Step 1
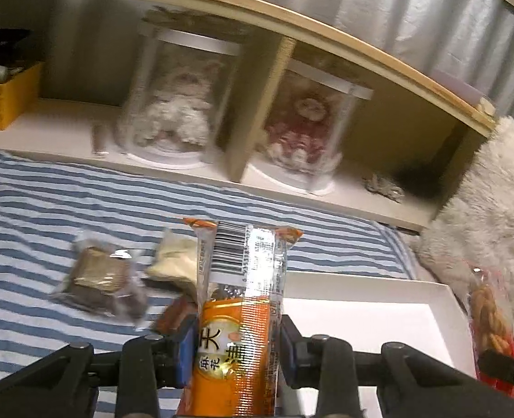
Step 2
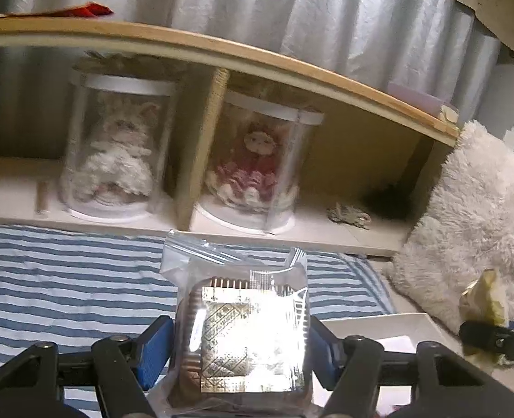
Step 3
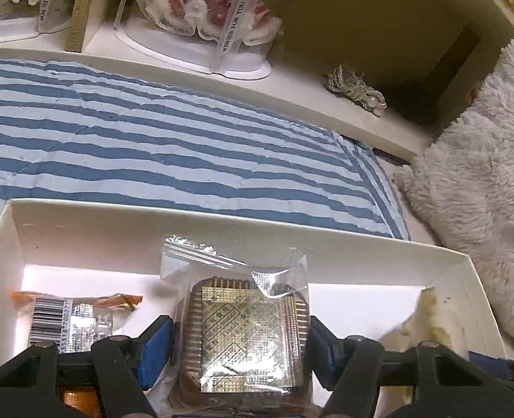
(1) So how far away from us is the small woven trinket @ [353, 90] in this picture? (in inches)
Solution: 18.0 inches
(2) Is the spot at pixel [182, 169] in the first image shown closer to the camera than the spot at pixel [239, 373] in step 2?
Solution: no
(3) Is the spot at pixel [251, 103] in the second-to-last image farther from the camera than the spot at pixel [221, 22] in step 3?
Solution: yes
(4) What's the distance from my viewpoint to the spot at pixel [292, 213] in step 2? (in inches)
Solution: 26.3 inches
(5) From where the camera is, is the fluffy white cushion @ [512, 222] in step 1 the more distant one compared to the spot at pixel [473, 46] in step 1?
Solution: no
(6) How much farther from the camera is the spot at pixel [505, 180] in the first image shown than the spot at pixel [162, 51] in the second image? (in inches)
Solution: 5.9 inches
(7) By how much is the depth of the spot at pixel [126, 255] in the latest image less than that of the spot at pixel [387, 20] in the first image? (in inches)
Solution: 22.0 inches
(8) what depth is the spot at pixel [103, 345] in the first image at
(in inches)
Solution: 11.2 inches
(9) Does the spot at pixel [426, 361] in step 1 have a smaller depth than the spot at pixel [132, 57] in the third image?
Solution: yes
